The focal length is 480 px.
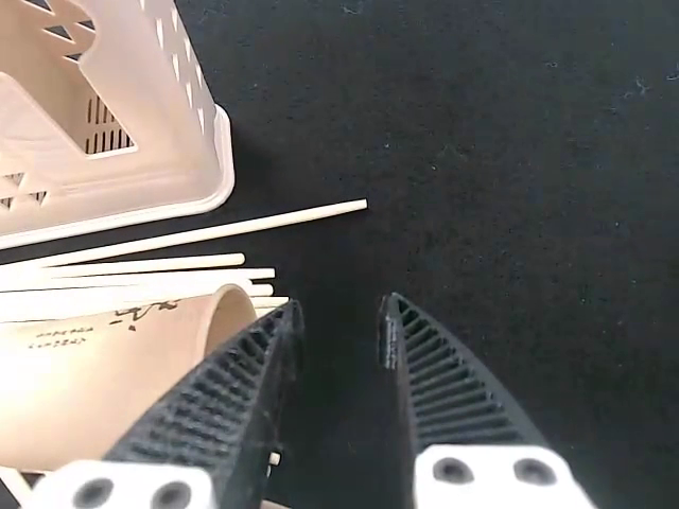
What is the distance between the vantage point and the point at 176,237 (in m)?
0.240

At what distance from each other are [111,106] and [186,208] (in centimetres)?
7.4

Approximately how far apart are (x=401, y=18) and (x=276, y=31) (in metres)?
0.076

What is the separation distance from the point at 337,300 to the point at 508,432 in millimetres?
136

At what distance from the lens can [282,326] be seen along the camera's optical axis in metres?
0.125

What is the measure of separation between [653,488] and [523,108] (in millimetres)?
181

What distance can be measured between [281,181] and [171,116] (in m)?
0.072

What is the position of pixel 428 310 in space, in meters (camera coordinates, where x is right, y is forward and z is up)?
(0.042, 0.215, -0.028)

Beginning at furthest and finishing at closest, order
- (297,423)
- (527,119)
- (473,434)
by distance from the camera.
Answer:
(527,119)
(297,423)
(473,434)

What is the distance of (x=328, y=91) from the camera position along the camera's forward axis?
0.272 metres

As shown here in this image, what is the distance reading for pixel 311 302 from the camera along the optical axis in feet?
0.727

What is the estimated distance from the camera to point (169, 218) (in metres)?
0.246

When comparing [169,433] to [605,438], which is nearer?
[169,433]

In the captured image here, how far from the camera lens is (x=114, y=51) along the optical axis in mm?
157

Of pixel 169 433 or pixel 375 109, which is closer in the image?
pixel 169 433

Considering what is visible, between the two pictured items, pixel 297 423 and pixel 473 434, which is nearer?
pixel 473 434

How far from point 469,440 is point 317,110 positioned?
0.214 metres

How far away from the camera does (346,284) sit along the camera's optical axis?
22.4cm

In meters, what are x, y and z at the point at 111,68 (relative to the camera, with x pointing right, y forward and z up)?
(-0.075, 0.163, 0.061)

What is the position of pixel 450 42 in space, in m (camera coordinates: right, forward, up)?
(0.067, 0.278, 0.118)

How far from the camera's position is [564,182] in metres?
0.234

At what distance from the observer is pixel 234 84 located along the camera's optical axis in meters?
0.280

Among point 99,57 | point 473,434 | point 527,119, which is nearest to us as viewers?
point 473,434
